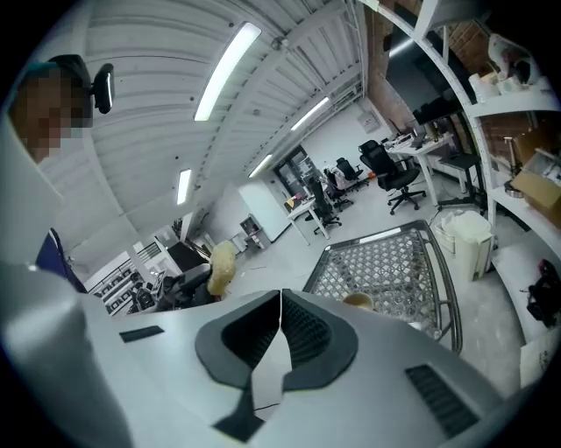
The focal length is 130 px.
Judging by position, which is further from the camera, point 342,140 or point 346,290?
point 342,140

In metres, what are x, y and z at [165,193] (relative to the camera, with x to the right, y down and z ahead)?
(-2.666, -0.710, 2.415)

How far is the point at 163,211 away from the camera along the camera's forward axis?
292.4 cm

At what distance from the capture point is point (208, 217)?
560.3 cm

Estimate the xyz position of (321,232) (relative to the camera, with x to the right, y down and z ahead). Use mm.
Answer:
(886, 172, 2889)

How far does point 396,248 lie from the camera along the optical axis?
1.561 feet

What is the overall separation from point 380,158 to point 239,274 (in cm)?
437.9

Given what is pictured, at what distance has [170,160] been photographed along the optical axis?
1788 mm

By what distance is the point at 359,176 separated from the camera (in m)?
4.13

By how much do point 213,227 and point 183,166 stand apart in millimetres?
3965

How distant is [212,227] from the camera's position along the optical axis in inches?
227.30

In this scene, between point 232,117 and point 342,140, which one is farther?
point 342,140

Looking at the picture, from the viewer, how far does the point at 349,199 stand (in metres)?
3.63

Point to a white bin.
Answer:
[465,235]

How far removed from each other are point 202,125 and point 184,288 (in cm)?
249.4

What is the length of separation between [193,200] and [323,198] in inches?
149.25

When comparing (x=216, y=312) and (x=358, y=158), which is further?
(x=358, y=158)

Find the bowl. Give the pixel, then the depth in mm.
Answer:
(358, 301), 376 mm

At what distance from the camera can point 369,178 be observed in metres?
3.93
